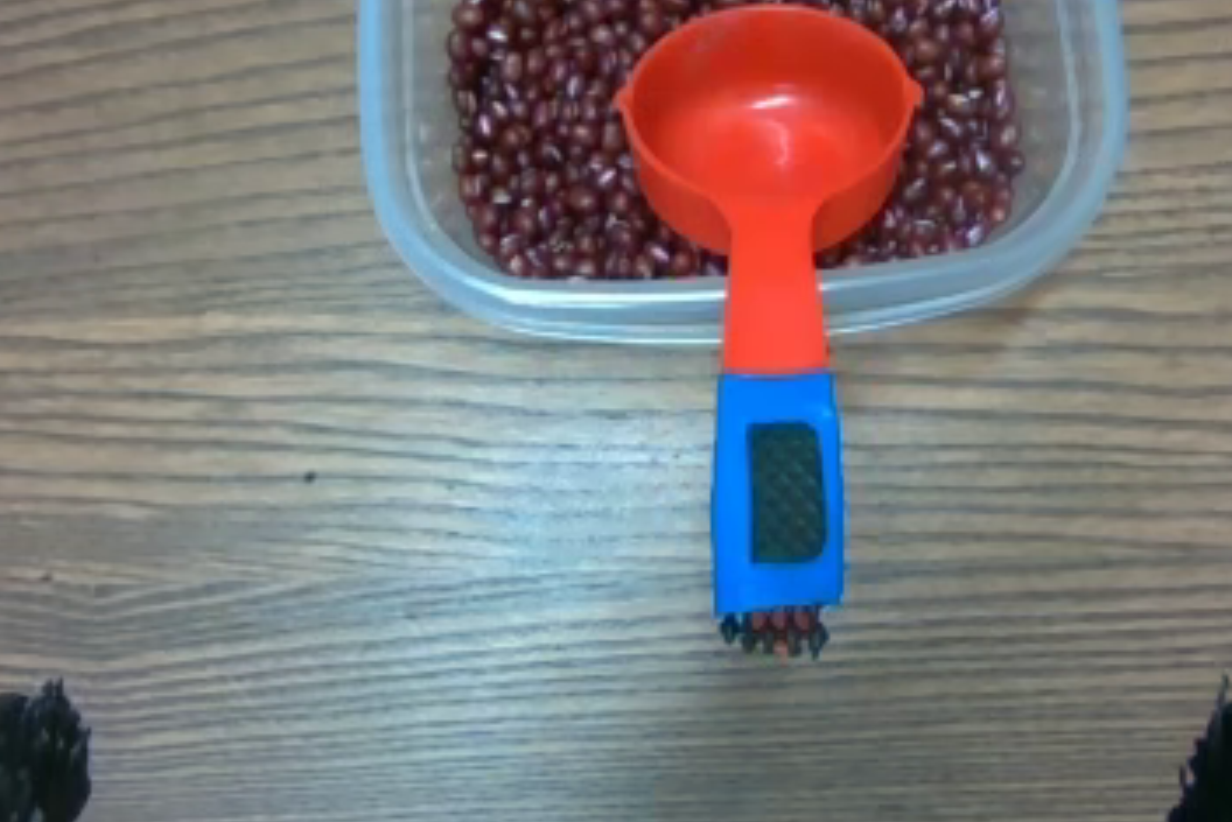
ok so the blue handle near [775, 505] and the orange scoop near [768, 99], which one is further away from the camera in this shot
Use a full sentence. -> Depth comparison of the blue handle near [775, 505] and the orange scoop near [768, 99]: the farther is the orange scoop.
